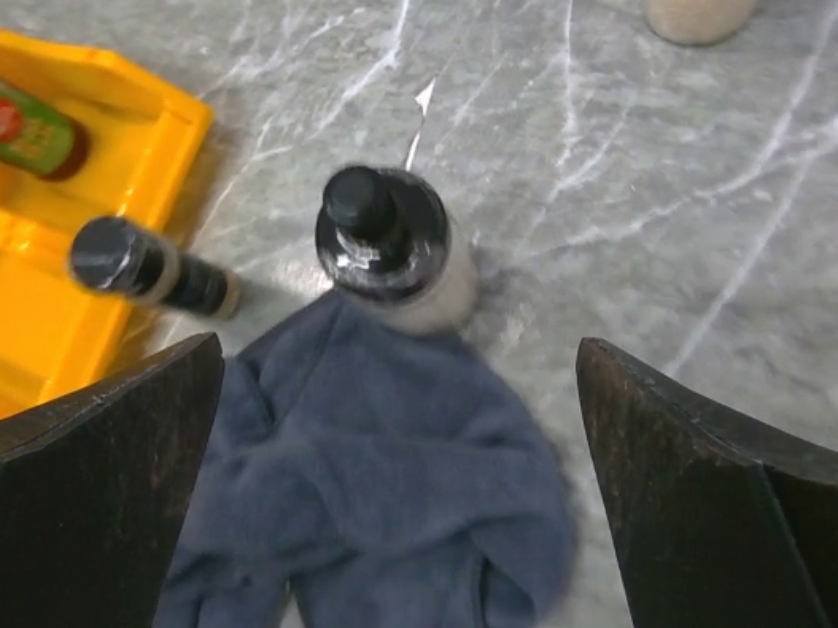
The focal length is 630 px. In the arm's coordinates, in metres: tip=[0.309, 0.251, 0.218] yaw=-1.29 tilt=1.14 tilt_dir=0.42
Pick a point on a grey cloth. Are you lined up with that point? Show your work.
Grey cloth: pixel (379, 477)
Going straight down, the gripper lands at: (518, 397)
Offset right in the picture ≈ -0.070 m
Offset up in the picture ≈ -0.041 m
Picture right, in the arm's axes = (cos(yaw), sin(yaw)) = (cos(-1.29), sin(-1.29)) = (0.277, -0.961)
Picture up, in the arm's axes = (-sin(yaw), cos(yaw)) = (0.961, 0.277)
Move = offset right × picture right + offset up × picture up = -0.070 × (0.277, -0.961) + (-0.041) × (0.961, 0.277) = (-0.059, 0.056) m
New position = tip + move = (0.309, 0.251) + (-0.059, 0.056) = (0.250, 0.307) m
Length of the move = √((-0.059)² + 0.056²) = 0.081 m
Lined up (within 0.02 m)? 0.081 ≥ 0.02, so no
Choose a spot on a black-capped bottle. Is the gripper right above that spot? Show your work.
Black-capped bottle: pixel (393, 250)
Going straight down, the gripper lands at: (518, 397)
Offset right in the picture ≈ -0.033 m
Offset up in the picture ≈ 0.053 m
Picture right, in the arm's axes = (cos(yaw), sin(yaw)) = (cos(-1.29), sin(-1.29)) = (0.277, -0.961)
Picture up, in the arm's axes = (-sin(yaw), cos(yaw)) = (0.961, 0.277)
Move = offset right × picture right + offset up × picture up = -0.033 × (0.277, -0.961) + 0.053 × (0.961, 0.277) = (0.042, 0.046) m
New position = tip + move = (0.309, 0.251) + (0.042, 0.046) = (0.351, 0.297) m
Length of the move = √(0.042² + 0.046²) = 0.062 m
Lined up (within 0.02 m)? 0.062 ≥ 0.02, so no
